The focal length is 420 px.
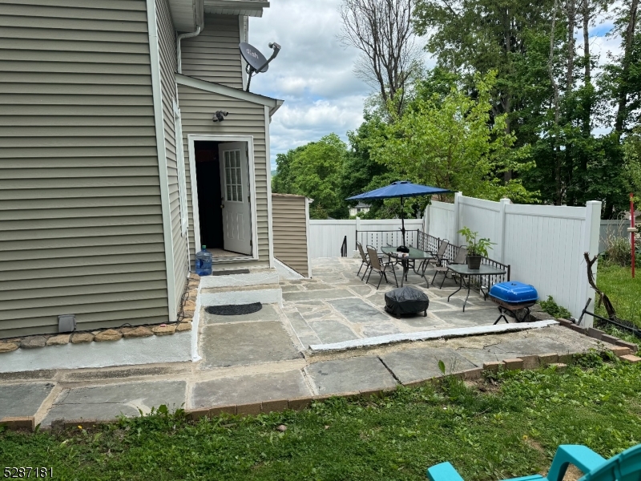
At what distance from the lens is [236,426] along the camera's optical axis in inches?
116

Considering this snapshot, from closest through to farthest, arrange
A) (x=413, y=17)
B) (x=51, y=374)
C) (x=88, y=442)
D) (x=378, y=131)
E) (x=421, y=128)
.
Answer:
(x=88, y=442)
(x=51, y=374)
(x=421, y=128)
(x=378, y=131)
(x=413, y=17)

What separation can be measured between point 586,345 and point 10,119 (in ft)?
19.2

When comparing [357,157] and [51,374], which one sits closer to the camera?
[51,374]

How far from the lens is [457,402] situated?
3.26 m

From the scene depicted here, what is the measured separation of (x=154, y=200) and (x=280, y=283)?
15.2 feet

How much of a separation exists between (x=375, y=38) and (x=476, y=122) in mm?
11069

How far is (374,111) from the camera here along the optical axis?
79.8 feet

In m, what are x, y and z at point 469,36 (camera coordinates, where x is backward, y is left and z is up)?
(-18.61, -6.51, 8.94)

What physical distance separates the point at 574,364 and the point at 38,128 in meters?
5.36

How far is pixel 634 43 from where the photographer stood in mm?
13875

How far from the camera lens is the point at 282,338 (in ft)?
15.4

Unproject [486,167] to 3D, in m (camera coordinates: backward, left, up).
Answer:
(-11.02, -4.31, 1.88)

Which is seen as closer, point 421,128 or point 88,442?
point 88,442

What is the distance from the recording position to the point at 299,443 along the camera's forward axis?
107 inches

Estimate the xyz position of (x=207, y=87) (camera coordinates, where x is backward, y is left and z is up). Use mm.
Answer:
(-6508, 1726, 2340)

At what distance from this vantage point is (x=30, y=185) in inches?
149

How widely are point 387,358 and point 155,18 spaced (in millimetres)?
3874

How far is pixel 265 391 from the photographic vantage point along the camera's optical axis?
3.42m

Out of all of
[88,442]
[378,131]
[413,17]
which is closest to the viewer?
[88,442]

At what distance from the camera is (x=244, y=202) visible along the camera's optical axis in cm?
708

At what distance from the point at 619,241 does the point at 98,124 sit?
1109 cm

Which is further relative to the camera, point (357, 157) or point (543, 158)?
point (357, 157)
